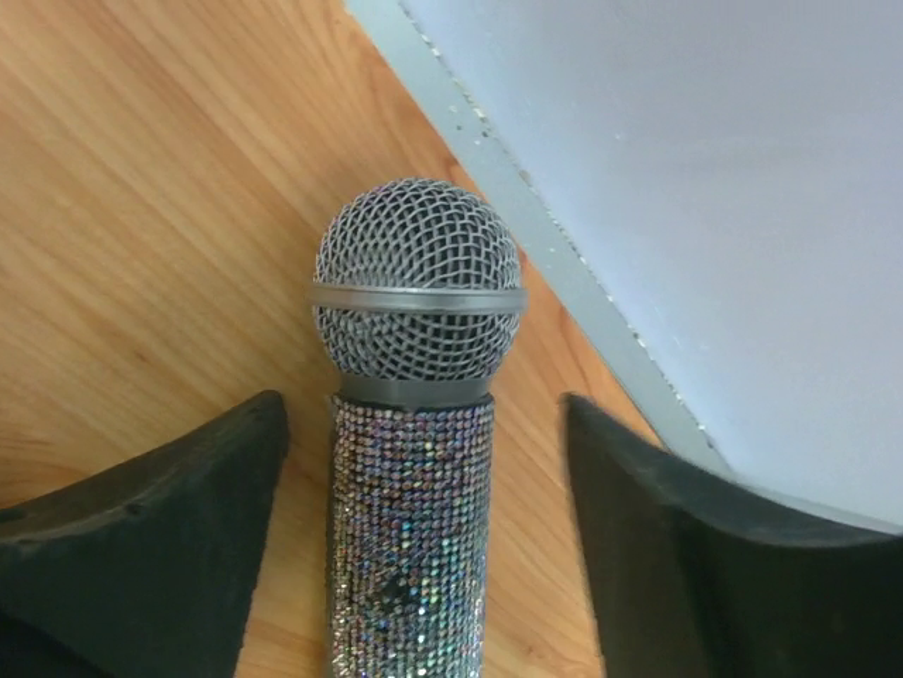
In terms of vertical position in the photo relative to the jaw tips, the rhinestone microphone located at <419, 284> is further up.
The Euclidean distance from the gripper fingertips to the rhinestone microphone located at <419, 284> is 3.9 cm.
